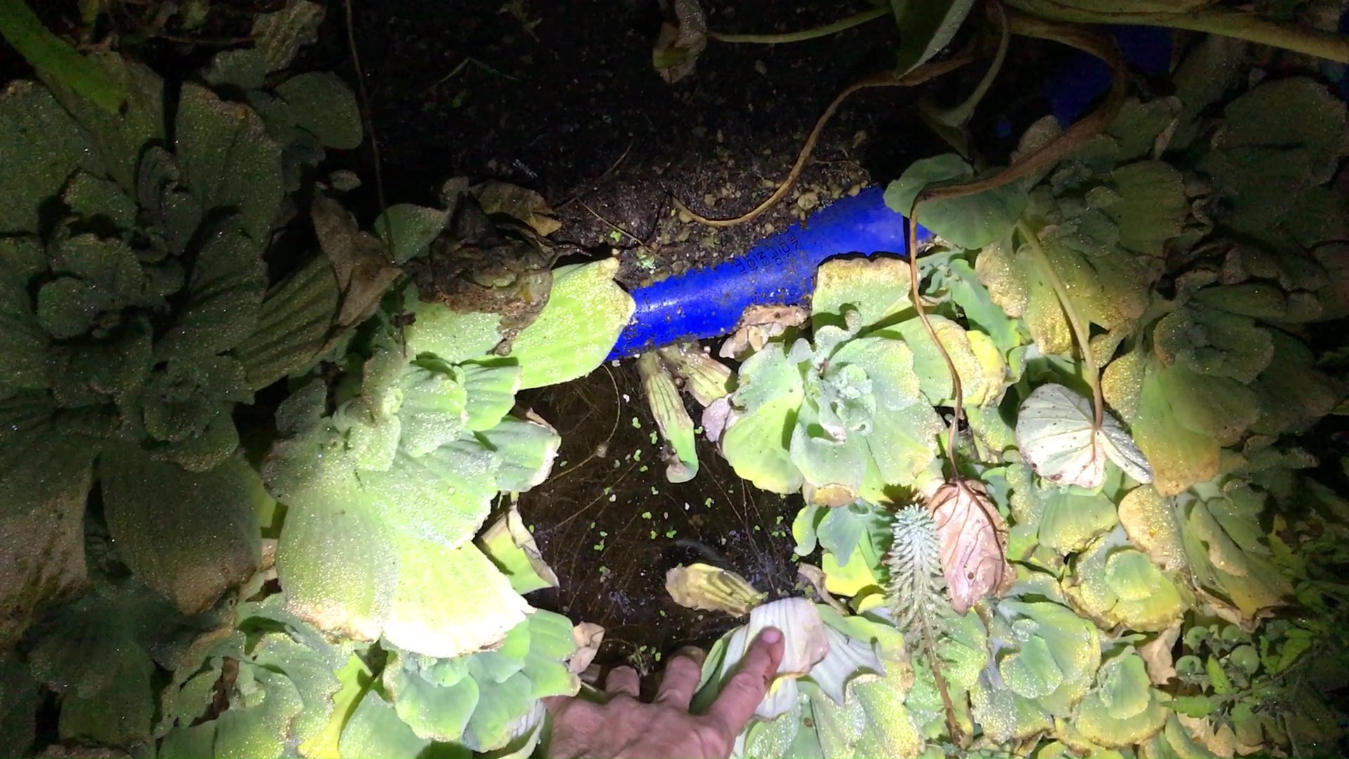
Operator: The fuzzy spiky plant at [919, 592] width in meters?
Robot: 0.040 metres
Operator: width of the water lettuce plant at [851, 391] in meters?
Robot: 0.175 metres
Operator: How far does the camera sit from the water lettuce plant at [851, 391] in meters?
Robot: 0.627 metres
Operator: Need to know the nearer one: the brown vine stem at [1027, 169] or the fuzzy spiky plant at [919, 592].
Robot: the brown vine stem
